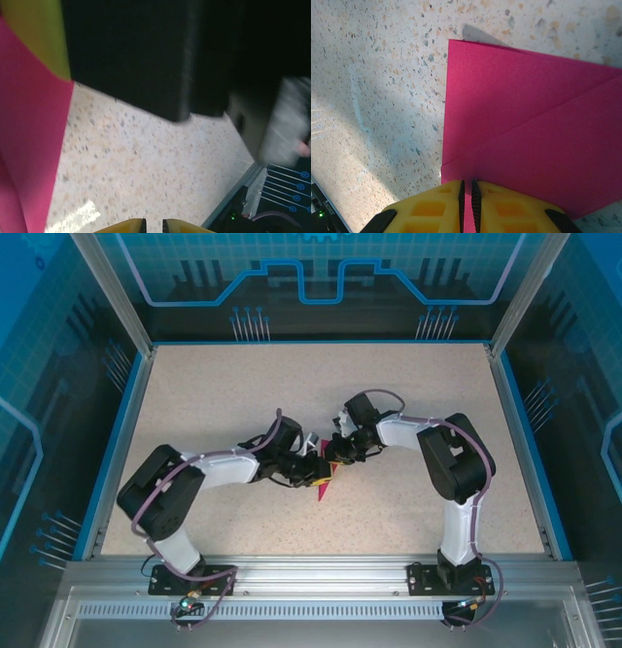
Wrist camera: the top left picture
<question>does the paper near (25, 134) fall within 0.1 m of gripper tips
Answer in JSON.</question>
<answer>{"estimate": true}</answer>
